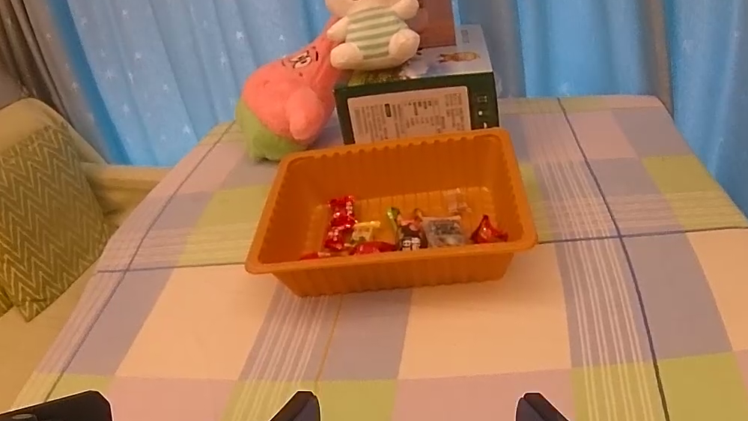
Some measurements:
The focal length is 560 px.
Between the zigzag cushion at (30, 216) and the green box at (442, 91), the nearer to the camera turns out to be the green box.
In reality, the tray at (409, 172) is 269 mm wide.
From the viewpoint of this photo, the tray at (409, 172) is 651 mm away.
